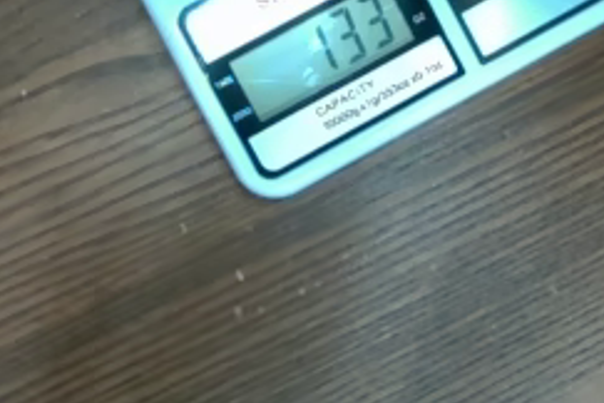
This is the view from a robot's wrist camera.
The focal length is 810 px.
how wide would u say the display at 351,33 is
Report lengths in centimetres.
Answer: 2.0 centimetres
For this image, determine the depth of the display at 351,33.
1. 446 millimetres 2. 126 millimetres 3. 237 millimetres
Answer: 3. 237 millimetres
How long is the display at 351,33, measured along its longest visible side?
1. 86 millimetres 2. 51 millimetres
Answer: 2. 51 millimetres
